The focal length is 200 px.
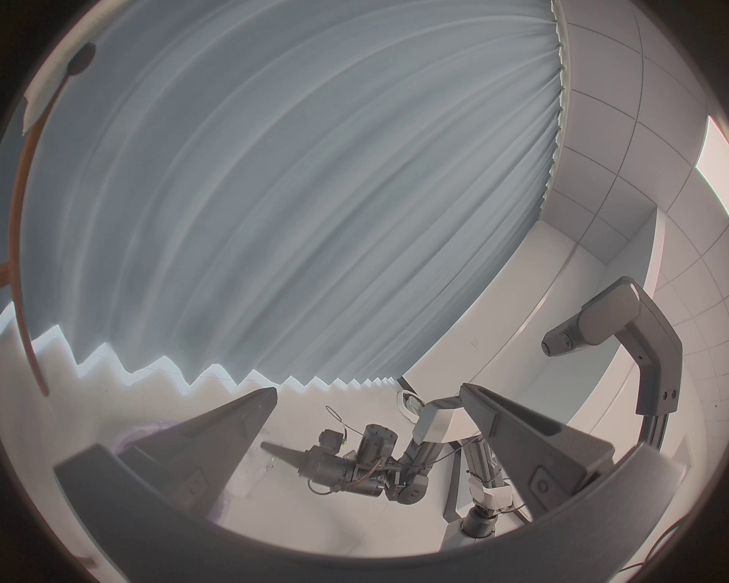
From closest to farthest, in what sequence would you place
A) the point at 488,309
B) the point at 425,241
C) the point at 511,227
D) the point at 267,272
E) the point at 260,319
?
the point at 267,272, the point at 260,319, the point at 425,241, the point at 511,227, the point at 488,309

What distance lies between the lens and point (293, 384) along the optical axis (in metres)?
0.969

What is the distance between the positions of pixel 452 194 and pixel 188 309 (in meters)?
0.974

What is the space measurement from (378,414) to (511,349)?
153.9 centimetres

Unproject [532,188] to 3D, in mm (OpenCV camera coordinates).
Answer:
(1365, -841, 1172)

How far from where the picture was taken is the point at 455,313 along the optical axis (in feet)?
6.087

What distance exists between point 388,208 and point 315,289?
34.3 cm

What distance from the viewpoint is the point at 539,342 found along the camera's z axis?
5.293 ft

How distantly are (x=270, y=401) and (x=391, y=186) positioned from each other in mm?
627

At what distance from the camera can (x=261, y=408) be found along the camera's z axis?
0.247 ft

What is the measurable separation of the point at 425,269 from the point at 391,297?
21.4 centimetres

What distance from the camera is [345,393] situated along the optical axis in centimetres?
126.9

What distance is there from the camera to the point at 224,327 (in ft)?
1.510

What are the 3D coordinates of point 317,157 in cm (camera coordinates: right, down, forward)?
(-10.8, -31.4, 39.5)

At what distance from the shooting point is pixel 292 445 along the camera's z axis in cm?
64.0

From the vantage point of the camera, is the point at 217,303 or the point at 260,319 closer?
the point at 217,303

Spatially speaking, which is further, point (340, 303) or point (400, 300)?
point (400, 300)

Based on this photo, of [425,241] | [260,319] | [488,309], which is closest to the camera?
[260,319]

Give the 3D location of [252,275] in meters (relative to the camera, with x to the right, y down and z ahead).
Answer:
(-0.275, -0.041, 0.444)

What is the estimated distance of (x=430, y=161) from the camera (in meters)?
0.547

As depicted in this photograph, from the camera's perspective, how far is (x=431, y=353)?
214.8 centimetres

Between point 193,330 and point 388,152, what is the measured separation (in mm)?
730

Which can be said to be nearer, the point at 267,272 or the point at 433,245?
the point at 267,272
